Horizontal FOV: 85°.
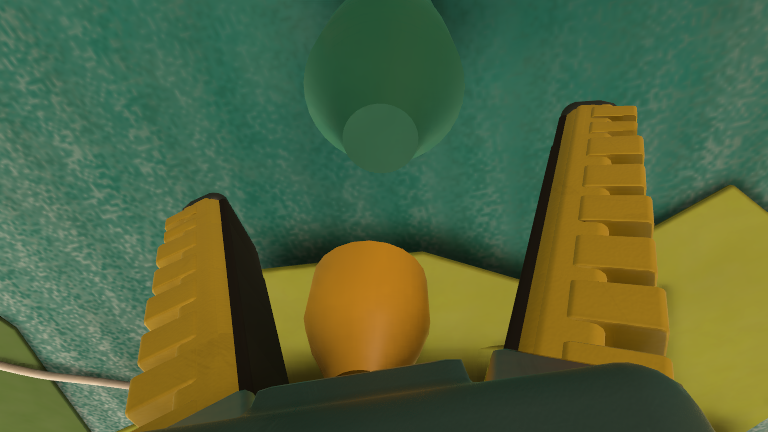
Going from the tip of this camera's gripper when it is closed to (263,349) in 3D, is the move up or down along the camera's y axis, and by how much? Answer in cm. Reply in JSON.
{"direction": "down", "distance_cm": 3.9}

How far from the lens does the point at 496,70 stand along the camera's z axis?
0.26 m

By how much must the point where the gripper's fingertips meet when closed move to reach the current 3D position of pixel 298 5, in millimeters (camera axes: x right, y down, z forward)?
(-52, -114, 105)

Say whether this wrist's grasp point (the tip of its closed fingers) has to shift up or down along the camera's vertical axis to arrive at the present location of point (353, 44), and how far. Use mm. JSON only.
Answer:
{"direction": "up", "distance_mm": 49}

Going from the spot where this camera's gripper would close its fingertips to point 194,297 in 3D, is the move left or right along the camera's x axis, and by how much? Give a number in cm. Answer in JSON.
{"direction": "left", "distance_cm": 4.5}

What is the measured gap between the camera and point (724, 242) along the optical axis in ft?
1.08

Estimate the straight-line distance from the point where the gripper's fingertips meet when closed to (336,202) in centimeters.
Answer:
19.1

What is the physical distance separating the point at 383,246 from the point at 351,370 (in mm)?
22

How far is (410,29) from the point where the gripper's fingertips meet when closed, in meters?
0.06

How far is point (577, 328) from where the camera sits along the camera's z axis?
63 millimetres

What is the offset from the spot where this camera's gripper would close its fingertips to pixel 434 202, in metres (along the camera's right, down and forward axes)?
(0.037, -0.001, 0.184)

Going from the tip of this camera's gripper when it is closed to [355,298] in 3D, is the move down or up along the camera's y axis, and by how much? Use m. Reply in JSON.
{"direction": "down", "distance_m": 0.022}

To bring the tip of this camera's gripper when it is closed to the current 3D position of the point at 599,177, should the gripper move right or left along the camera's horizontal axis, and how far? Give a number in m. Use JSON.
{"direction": "right", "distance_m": 0.043}

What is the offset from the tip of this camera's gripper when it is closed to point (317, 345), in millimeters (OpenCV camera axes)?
(-13, 30, -74)

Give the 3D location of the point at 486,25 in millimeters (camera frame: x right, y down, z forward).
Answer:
(61, -113, 249)

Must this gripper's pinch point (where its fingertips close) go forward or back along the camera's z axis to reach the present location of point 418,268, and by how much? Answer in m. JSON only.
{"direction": "back", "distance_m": 0.064}

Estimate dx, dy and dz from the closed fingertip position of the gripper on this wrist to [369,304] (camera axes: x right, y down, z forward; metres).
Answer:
(-0.005, 0.023, -0.075)

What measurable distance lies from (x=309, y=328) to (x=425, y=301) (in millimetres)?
20

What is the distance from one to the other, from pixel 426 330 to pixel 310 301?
0.066 ft

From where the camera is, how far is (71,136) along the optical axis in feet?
0.98
